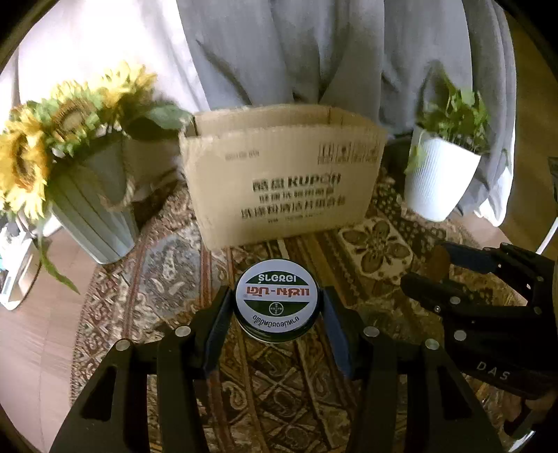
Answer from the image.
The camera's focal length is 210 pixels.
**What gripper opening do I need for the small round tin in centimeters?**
4.3 centimetres.

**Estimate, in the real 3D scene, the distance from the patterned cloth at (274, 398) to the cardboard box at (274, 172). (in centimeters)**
21.5 centimetres.

